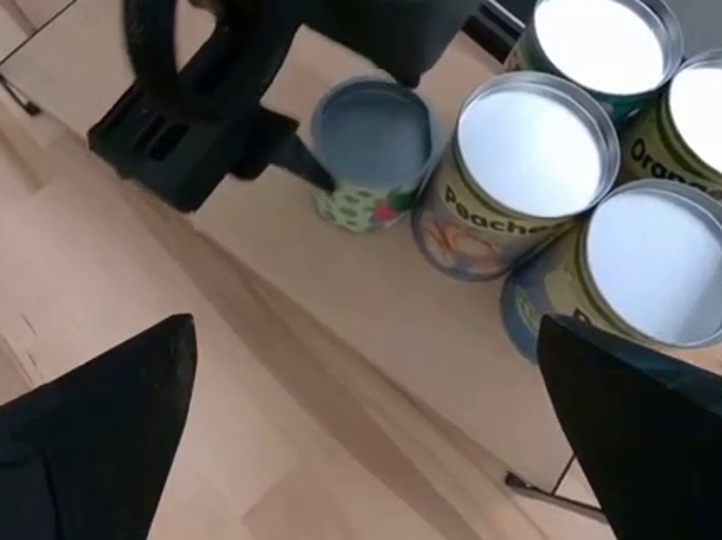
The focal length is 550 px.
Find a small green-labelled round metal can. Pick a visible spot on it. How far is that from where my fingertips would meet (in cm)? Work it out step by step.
Where the fingertips would meet: pixel (378, 335), depth ≈ 10.9 cm
Small green-labelled round metal can: pixel (603, 37), depth ≈ 25.3 cm
Forward = object depth - fingertip depth = 25.3 - 10.9 = 14.4 cm
Right of the fingertips ≈ 11.9 cm
Down from the fingertips ≈ -11.4 cm
Total distance = sqrt(forward^2 + right^2 + down^2) = sqrt(14.4^2 + 11.9^2 + (-11.4)^2) = 21.9 cm
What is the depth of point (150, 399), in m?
0.083
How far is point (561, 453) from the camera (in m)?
0.283
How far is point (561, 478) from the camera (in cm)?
27.9
